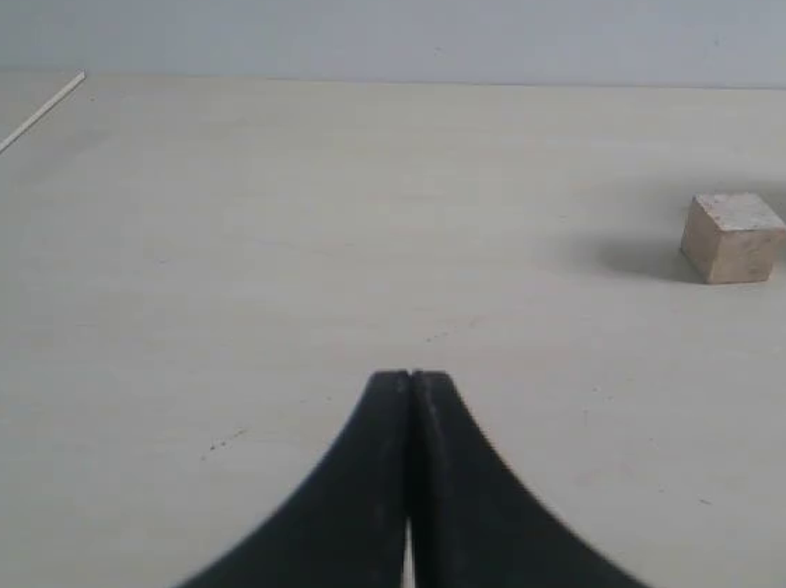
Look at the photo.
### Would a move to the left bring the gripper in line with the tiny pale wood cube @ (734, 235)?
No

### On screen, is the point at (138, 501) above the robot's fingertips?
No

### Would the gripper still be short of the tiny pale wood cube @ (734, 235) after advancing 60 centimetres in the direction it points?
No

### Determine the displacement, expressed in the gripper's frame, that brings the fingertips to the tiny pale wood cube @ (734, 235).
Right: 18.5 centimetres, down: 6.6 centimetres, forward: 27.4 centimetres

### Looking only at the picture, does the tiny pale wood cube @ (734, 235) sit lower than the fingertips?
No

